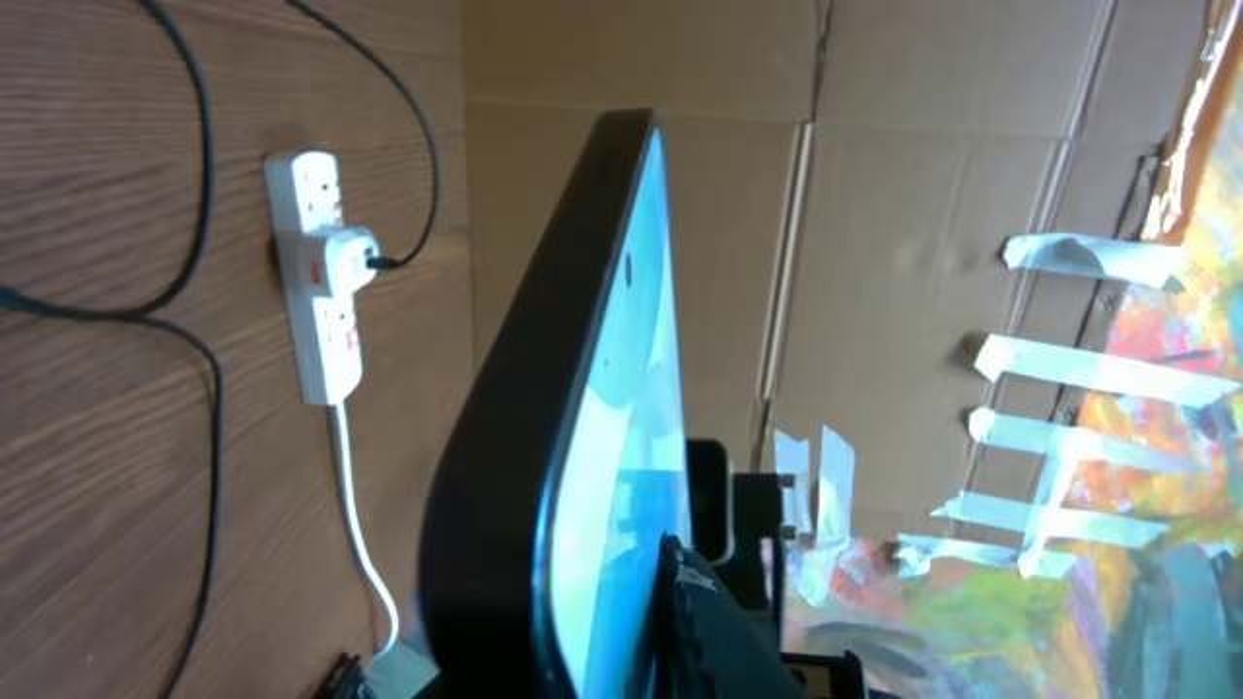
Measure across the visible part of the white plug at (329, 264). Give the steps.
True size ≈ 20.1 cm
Edges: (311, 153), (351, 388)
Size in the image = √((351 - 311)² + (388 - 153)²) = 238 px
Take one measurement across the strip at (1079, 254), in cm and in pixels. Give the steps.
True size ≈ 21.7 cm
Edges: (1006, 244), (1179, 269)
Size in the image = √((1179 - 1006)² + (269 - 244)²) = 175 px
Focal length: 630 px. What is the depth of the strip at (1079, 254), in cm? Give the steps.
Depth = focal length · true size / size in the image = 630 · 21.7 / 175 = 78.1 cm
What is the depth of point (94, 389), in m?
0.343
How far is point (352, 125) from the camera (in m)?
0.571
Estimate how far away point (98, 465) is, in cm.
34.9
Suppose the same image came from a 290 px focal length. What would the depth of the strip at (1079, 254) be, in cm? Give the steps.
Depth = focal length · true size / size in the image = 290 · 21.7 / 175 = 36.0 cm
